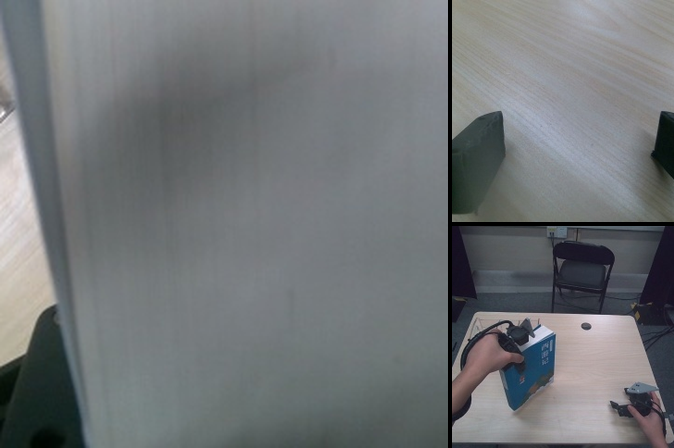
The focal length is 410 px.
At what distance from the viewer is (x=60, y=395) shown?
6.3 centimetres

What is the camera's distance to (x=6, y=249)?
0.939 ft

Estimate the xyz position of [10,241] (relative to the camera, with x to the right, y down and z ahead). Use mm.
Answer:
(-160, 13, 286)

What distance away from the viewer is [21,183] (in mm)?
281

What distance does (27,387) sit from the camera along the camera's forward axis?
0.06 m

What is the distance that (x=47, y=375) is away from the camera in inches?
2.64

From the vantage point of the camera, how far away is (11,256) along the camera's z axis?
28.8cm

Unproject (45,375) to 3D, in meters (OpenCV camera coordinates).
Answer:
(-0.031, 0.027, 0.067)

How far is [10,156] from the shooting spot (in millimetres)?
277

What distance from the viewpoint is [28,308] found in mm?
296

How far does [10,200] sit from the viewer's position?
0.28 meters
